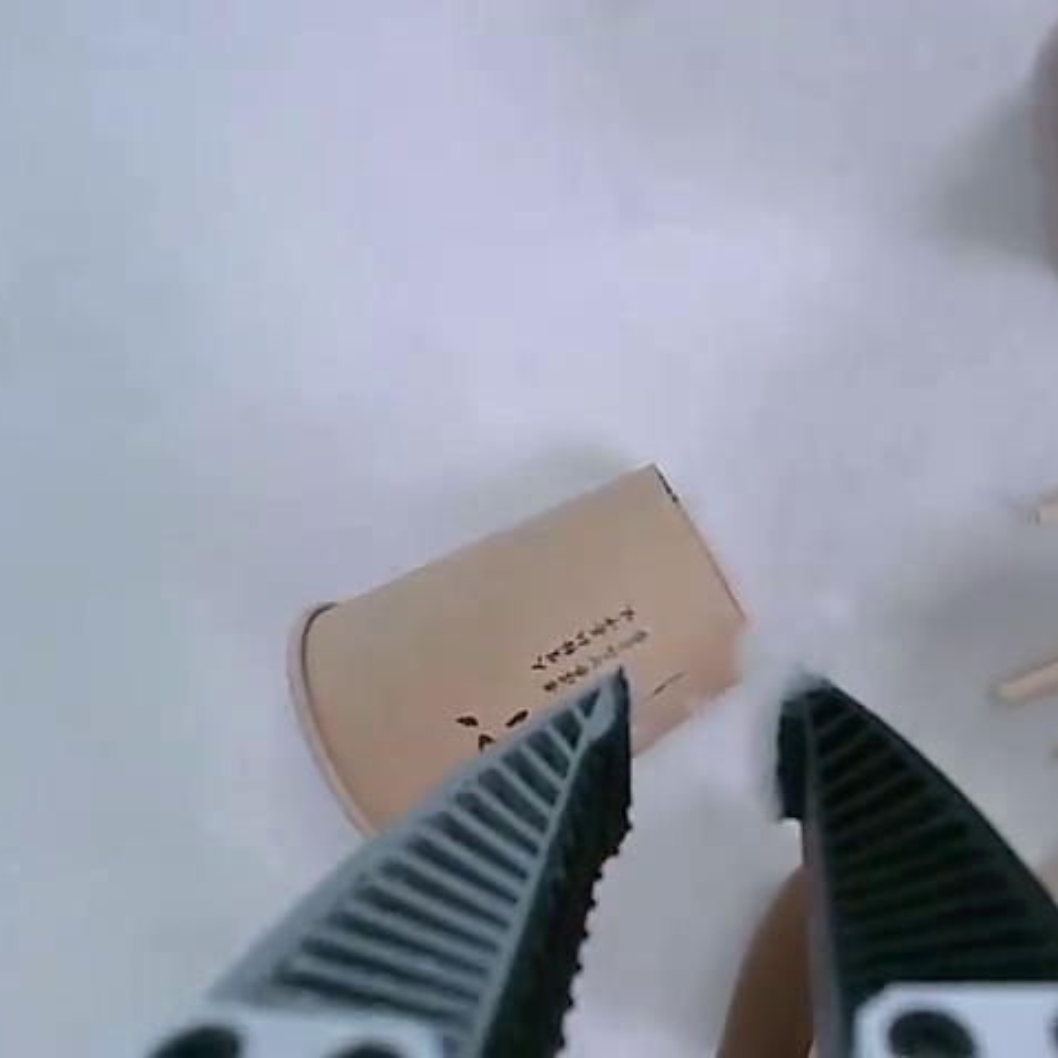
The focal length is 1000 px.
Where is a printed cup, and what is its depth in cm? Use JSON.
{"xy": [516, 649], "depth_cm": 19.5}
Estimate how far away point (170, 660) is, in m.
0.264
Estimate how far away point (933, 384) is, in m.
0.238
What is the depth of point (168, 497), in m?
0.258
